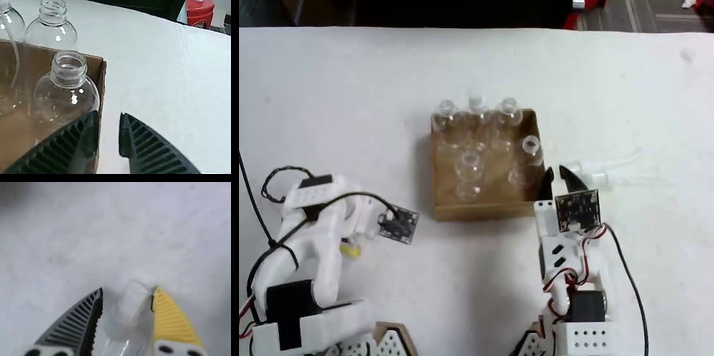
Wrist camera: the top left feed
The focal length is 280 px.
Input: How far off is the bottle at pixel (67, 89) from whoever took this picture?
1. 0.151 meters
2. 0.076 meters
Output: 1
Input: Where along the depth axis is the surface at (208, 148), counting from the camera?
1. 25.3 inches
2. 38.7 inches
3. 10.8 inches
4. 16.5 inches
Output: 3
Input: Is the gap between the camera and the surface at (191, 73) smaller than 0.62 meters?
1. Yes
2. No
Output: 1
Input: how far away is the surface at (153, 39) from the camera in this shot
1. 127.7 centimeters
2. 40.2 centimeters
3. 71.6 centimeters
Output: 2
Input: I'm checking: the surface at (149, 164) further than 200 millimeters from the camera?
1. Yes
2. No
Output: 2
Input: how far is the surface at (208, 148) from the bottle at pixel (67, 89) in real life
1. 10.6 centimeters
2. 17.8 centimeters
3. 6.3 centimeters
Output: 2
